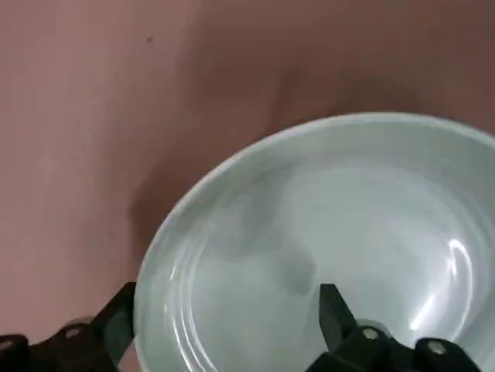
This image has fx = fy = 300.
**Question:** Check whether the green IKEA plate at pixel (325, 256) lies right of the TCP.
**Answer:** yes

